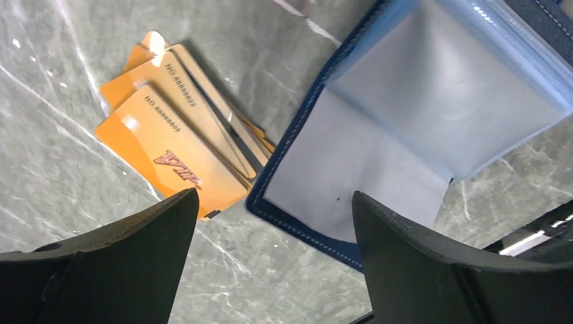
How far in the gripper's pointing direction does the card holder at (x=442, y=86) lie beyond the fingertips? 3.0 centimetres.
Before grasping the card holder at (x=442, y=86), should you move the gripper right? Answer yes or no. Yes.
